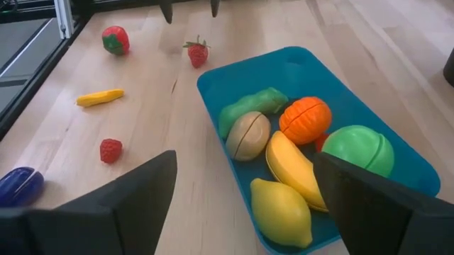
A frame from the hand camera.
Would the gripper have to move left or right to meet the shallow rectangular teal-blue plastic tupperware? right
Quick one: lateral offset from the jaws to the curved yellow banana at (291, 166)? I need it in cm. Digits only. Count right as positive. 4.8
How far do the fingertips need to slide left or right to match up with the ridged orange toy? I need it in cm. Digits only. Use signs: + is right. 6.6
How much space is there between your fingertips and the potato at (248, 137)? I need it in cm. Digits only. 11.6
In the eye-in-hand camera, how far vertically is the curved yellow banana at (291, 166) from the gripper's approach line? I need it in cm. Digits only. Count up as positive. -5.2
Distance the end effector must still advance to draw even with the ridged orange toy? I need it in cm. Digits only. 11.6
By how much should the gripper move forward to bring its tips level with the curved yellow banana at (291, 166)? I need it in cm. Digits only. 8.7
